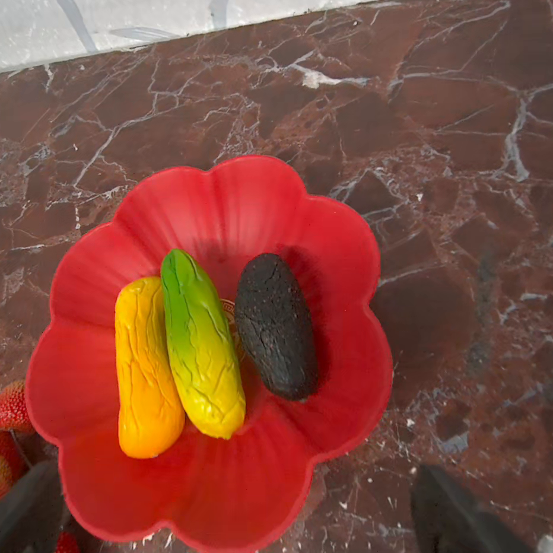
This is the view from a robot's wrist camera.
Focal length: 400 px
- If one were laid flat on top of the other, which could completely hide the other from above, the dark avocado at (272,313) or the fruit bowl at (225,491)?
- The fruit bowl
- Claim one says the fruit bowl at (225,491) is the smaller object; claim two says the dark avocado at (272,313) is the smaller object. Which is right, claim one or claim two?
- Claim two
